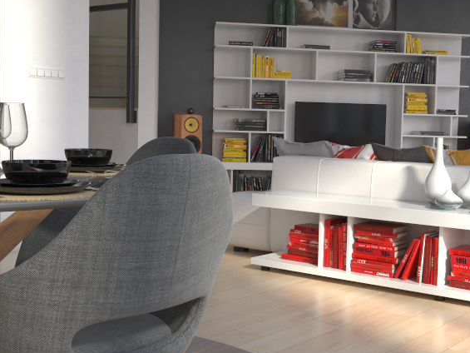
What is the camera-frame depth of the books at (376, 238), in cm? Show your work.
Opposite edges: (353, 235), (405, 239)
Actual span across the line of sight ≈ 31.2 cm
Span in pixels = √((405 − 353)² + (239 − 235)²) = 52 px
Focal length ≈ 740 px
Distance = focal length × actual span / span in pixels = 740 × 31.2 / 52 = 444.0 cm
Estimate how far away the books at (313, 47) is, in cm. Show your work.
Opposite edges: (299, 46), (330, 47)
Actual span across the line of sight ≈ 35.7 cm
Span in pixels = √((330 − 299)² + (47 − 46)²) = 31 px
Distance = focal length × actual span / span in pixels = 740 × 35.7 / 31 = 852.2 cm
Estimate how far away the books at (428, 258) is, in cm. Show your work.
Opposite edges: (429, 232), (426, 283)
Actual span across the line of sight ≈ 29.5 cm
Span in pixels = √((429 − 426)² + (283 − 232)²) = 51 px
Distance = focal length × actual span / span in pixels = 740 × 29.5 / 51 = 428.0 cm
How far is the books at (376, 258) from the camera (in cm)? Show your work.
Opposite edges: (351, 256), (398, 262)
Actual span across the line of sight ≈ 28.4 cm
Span in pixels = √((398 − 351)² + (262 − 256)²) = 47 px
Distance = focal length × actual span / span in pixels = 740 × 28.4 / 47 = 447.1 cm
